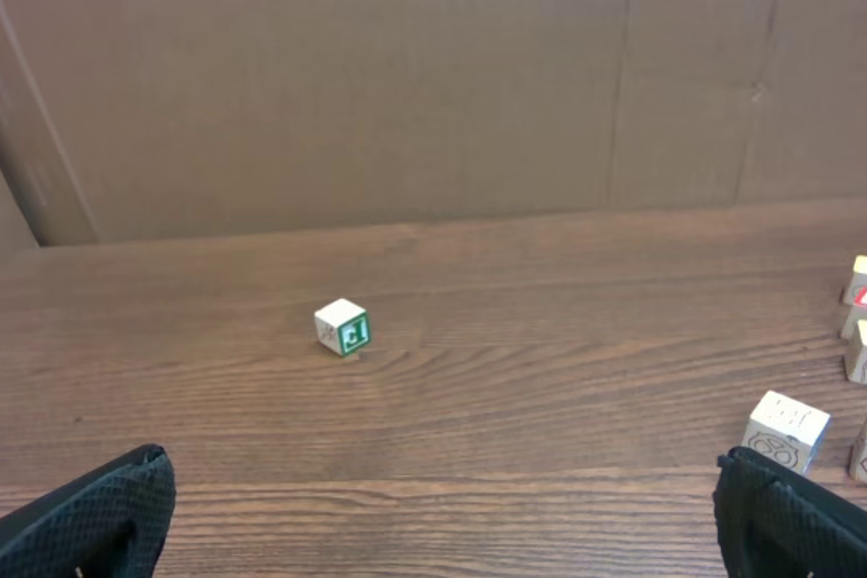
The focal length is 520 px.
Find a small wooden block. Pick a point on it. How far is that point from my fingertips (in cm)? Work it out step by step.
Where the fingertips would meet: at (431, 475), depth ≈ 9.5 cm
Small wooden block: at (341, 320), depth ≈ 39.0 cm
Ahead = object depth - fingertip depth = 39.0 - 9.5 = 29.5 cm
Right of the fingertips ≈ -7.1 cm
Down from the fingertips ≈ -1.1 cm
Total distance = sqrt(ahead^2 + right^2 + down^2) = sqrt(29.5^2 + (-7.1)^2 + (-1.1)^2) = 30.4 cm
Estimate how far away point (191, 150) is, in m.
0.60
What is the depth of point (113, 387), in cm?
39.1
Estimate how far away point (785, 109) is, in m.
0.55
